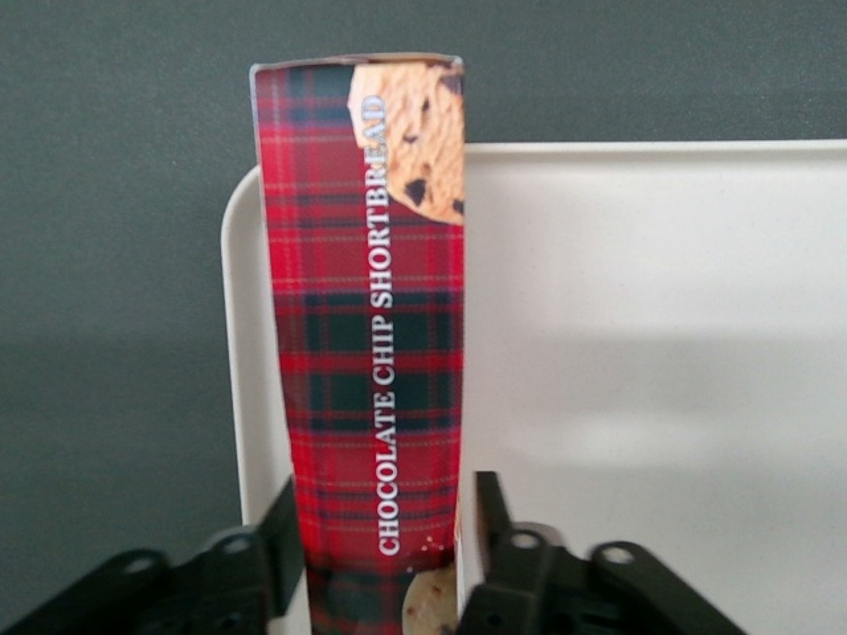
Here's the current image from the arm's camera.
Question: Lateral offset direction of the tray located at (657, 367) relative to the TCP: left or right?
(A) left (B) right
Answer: B

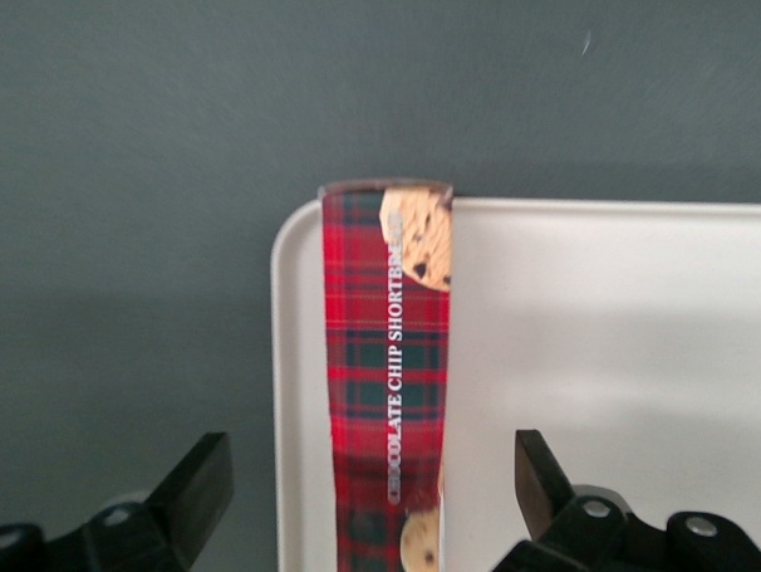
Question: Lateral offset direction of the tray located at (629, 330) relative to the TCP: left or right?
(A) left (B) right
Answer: B

